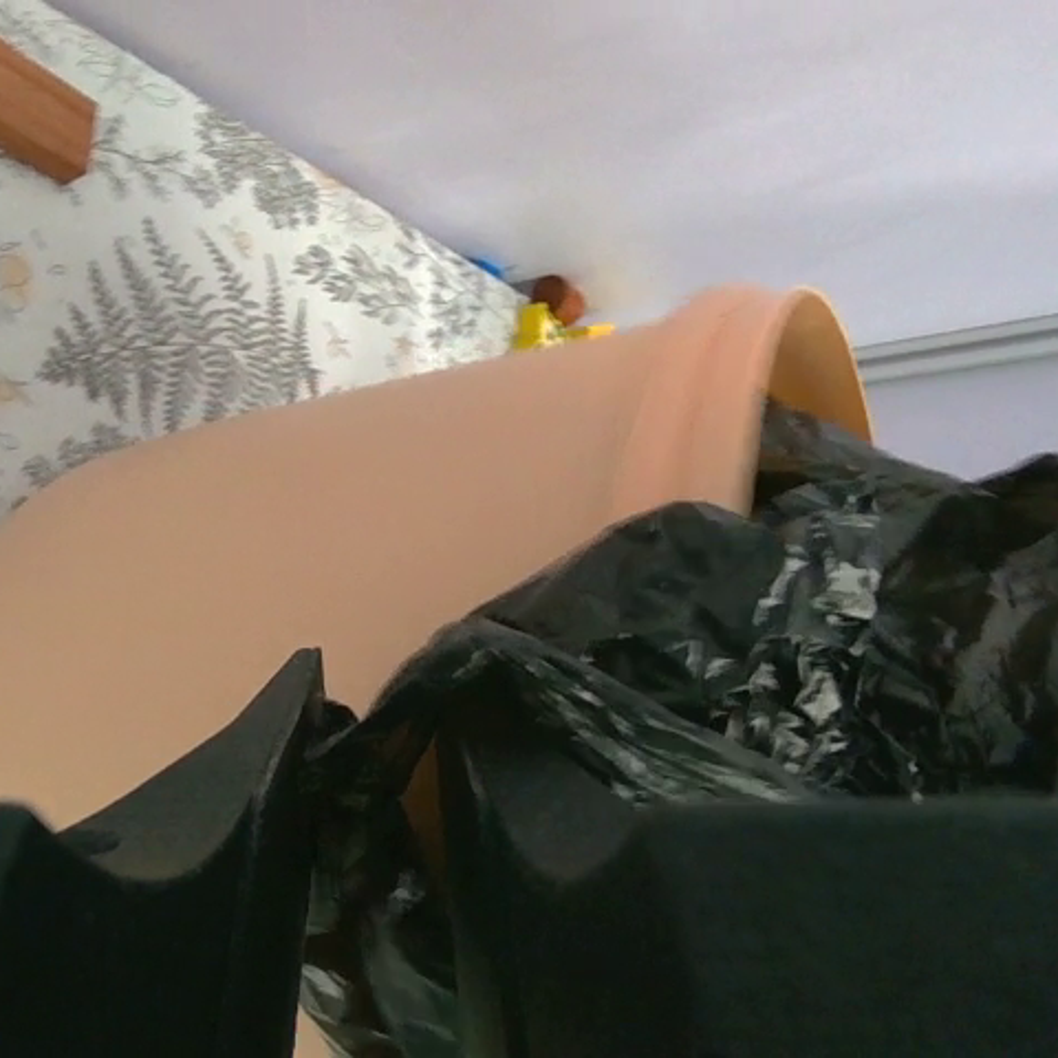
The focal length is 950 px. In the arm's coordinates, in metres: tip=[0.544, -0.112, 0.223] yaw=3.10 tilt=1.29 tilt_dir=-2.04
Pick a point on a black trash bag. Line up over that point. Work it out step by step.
Black trash bag: pixel (840, 644)
Where the gripper would land: (381, 658)
Offset right in the picture: about 0.027 m
Offset up in the picture: about 0.001 m
Picture right, in the arm's axes = (cos(yaw), sin(yaw)) = (cos(3.10), sin(3.10)) = (-0.999, 0.042)
Picture up, in the arm's axes = (-sin(yaw), cos(yaw)) = (-0.042, -0.999)
Move = offset right * picture right + offset up * picture up = 0.027 * (-0.999, 0.042) + 0.001 * (-0.042, -0.999) = (-0.027, 0.000) m
New position = tip + move = (0.544, -0.112) + (-0.027, 0.000) = (0.517, -0.112) m
Length of the move = sqrt((-0.027)^2 + 0.000^2) = 0.027 m
Lined up to begin with (within 0.02 m)? 0.027 >= 0.02, so no
